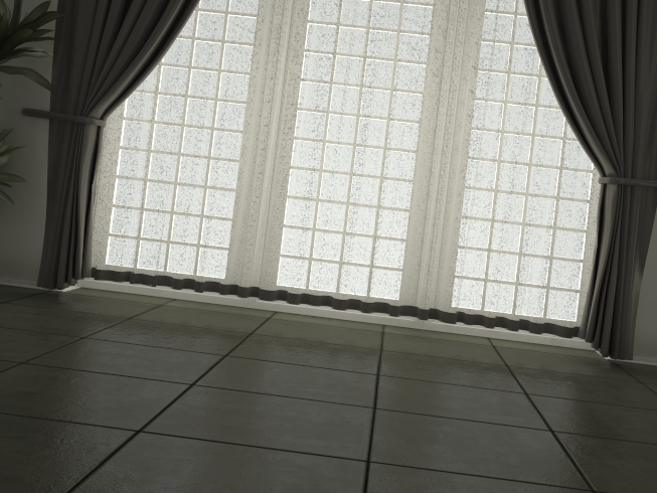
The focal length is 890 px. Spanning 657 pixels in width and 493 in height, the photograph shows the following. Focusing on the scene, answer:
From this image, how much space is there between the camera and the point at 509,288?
473 centimetres

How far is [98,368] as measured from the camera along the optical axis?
3121mm

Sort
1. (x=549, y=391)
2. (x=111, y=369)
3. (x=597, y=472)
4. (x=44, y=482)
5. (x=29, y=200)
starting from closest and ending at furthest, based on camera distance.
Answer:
(x=44, y=482) → (x=597, y=472) → (x=111, y=369) → (x=549, y=391) → (x=29, y=200)

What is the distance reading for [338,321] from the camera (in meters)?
5.00

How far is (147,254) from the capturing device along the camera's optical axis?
4.84 meters

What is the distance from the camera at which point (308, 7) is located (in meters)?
4.69

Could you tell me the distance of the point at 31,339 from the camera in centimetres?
350

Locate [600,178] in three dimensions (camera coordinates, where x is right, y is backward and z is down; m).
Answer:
(1.37, -4.44, -0.34)

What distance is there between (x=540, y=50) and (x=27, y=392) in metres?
3.00

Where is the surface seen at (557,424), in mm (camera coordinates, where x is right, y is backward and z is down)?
(783, -3061, 603)

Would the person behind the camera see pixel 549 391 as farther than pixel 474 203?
No

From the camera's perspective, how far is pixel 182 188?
486cm

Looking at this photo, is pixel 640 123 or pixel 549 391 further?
pixel 640 123

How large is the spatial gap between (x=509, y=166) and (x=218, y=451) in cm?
278

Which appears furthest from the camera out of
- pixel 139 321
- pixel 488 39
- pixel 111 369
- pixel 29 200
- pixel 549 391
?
pixel 29 200

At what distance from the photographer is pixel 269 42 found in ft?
15.6

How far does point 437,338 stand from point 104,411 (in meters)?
2.50

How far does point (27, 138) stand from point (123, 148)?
0.56 m

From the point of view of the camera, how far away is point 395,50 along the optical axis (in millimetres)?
4668

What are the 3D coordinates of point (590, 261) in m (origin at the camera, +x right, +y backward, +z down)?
(1.39, -4.70, 0.08)

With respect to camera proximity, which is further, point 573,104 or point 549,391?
point 573,104

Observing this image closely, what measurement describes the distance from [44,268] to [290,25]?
1827mm

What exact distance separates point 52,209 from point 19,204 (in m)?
0.32
